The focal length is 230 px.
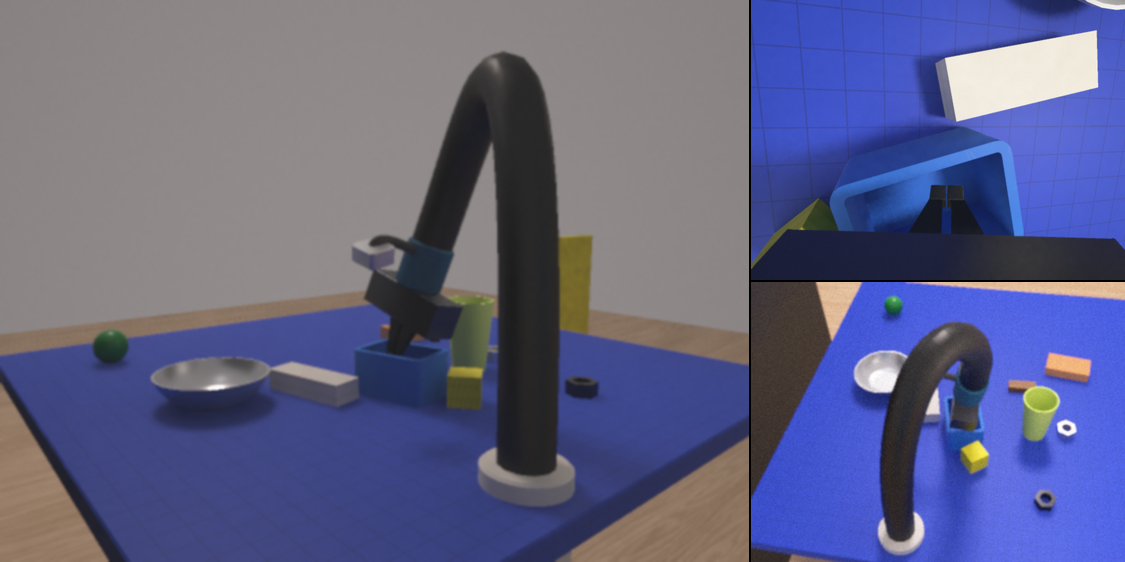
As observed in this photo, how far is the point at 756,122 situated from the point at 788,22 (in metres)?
0.07

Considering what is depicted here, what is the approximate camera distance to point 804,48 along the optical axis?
0.16 metres

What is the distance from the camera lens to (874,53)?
17.6 centimetres

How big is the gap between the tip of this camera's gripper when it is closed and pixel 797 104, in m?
0.13

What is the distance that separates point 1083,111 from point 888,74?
19.8cm

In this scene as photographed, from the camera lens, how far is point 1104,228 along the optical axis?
0.27 meters

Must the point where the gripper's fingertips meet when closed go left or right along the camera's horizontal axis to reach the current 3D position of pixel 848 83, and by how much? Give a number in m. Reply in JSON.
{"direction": "left", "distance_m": 0.075}

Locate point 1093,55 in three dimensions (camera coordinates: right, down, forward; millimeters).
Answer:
(129, -70, 190)

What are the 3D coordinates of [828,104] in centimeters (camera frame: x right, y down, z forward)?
(-8.4, -2.8, 17.5)

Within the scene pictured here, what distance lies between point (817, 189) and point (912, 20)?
0.15m

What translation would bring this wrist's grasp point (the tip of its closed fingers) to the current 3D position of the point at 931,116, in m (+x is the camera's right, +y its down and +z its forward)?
(-0.012, -0.057, 0.029)

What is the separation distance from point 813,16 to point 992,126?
16.5cm

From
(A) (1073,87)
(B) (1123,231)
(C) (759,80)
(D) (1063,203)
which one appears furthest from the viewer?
(B) (1123,231)

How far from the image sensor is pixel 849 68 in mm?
174

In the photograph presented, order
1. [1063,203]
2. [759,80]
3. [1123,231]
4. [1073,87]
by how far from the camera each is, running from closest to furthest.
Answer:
[759,80], [1073,87], [1063,203], [1123,231]

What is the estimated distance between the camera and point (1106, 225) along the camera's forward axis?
274 mm

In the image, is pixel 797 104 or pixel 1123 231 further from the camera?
pixel 1123 231

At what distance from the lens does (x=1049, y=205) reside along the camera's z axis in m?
0.25

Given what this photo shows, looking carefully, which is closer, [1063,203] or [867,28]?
[867,28]

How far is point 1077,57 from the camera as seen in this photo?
186 mm

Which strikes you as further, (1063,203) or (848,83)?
(1063,203)

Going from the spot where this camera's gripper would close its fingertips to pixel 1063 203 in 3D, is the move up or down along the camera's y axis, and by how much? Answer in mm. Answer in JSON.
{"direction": "down", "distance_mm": 33}

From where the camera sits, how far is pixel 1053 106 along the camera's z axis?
0.737ft

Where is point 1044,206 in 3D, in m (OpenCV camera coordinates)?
(0.114, 0.072, 0.246)

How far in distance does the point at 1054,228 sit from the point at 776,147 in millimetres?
281

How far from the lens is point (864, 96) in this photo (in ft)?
0.59

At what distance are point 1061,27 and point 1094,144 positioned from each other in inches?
4.98
